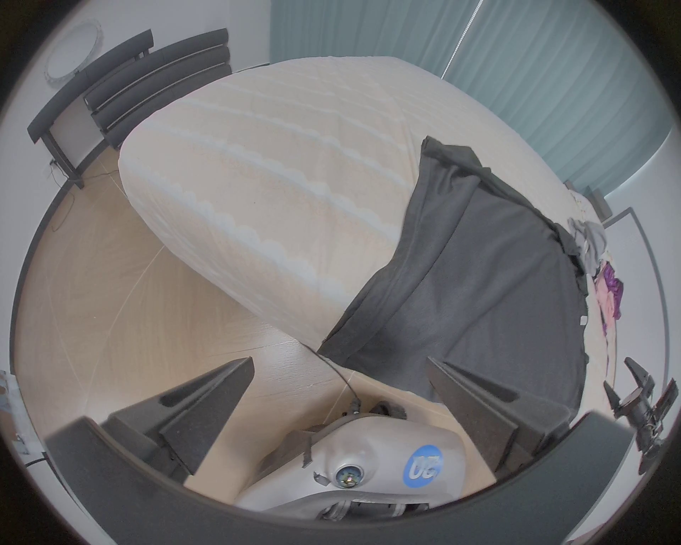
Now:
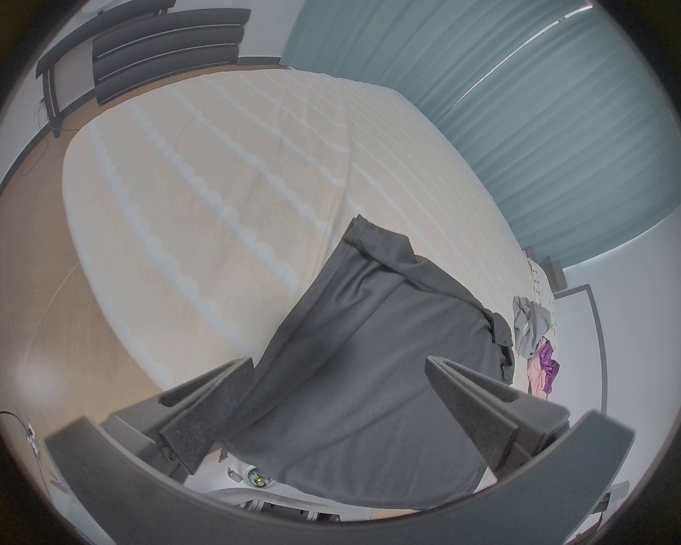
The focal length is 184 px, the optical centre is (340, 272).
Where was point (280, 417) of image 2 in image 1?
[433, 288]
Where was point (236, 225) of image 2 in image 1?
[340, 149]
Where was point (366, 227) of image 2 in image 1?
[438, 142]
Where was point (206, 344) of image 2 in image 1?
[348, 232]
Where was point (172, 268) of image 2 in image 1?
[296, 180]
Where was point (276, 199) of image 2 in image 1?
[360, 132]
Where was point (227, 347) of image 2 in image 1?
[367, 232]
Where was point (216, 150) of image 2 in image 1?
[292, 109]
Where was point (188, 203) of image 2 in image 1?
[290, 139]
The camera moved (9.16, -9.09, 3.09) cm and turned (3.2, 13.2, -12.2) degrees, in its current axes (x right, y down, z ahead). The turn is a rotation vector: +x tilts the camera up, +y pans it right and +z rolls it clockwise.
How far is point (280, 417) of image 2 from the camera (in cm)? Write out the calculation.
In image 1: (433, 288)
Lens distortion: too large to triangulate
Estimated depth: about 13.0 cm
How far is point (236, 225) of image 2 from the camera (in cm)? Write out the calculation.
In image 1: (340, 149)
Lens distortion: too large to triangulate
Estimated depth: about 17.2 cm
